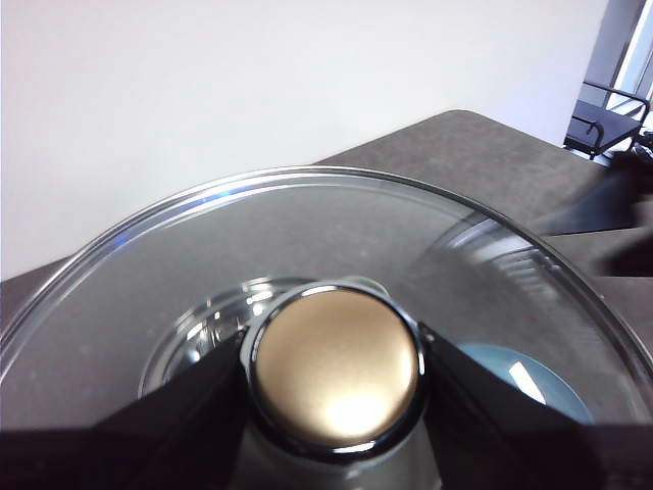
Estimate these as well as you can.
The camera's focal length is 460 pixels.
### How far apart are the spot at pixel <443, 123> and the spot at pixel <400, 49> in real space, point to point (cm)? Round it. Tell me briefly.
Straight line: 22cm.

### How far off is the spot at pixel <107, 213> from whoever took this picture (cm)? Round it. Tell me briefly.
Depth: 75cm.

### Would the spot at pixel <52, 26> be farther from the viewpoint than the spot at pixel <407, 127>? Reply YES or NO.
NO

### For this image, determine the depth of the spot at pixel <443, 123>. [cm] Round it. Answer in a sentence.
I'd say 111cm.

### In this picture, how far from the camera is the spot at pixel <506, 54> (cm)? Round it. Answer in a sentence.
The spot at pixel <506, 54> sits about 120cm away.

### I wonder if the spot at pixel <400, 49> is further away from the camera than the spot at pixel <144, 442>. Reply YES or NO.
YES

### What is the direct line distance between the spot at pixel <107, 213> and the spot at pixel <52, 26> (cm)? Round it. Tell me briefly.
~29cm

